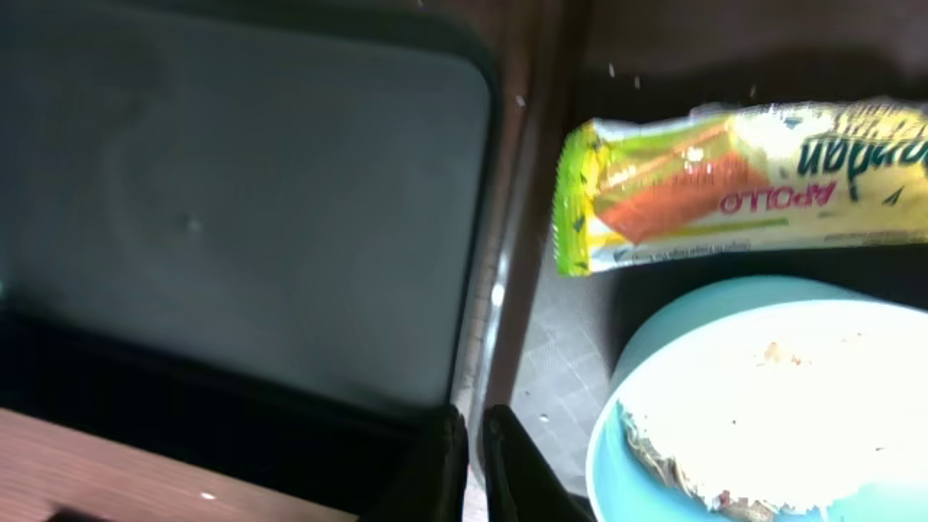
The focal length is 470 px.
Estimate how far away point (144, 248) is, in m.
0.217
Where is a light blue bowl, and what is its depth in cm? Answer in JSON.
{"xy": [630, 498], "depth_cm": 17.4}
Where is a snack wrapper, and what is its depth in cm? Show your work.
Location: (777, 176)
Edges: (735, 110), (747, 250)
Size in pixels = √((747 - 735)² + (250 - 110)²) = 141 px
Actual size ≈ 4.5 cm
Distance = focal length · actual size / size in pixels = 470 · 4.5 / 141 = 15.0 cm
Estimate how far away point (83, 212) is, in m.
0.218
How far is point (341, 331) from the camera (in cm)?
20.8
